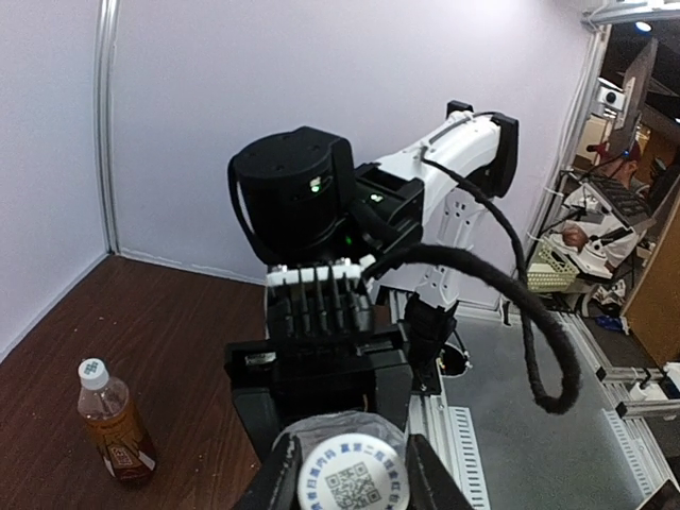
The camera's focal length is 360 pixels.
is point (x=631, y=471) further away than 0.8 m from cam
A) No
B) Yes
A)
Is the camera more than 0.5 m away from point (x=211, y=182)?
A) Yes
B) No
A)
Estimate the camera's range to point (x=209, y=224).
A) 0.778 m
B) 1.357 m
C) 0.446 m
A)
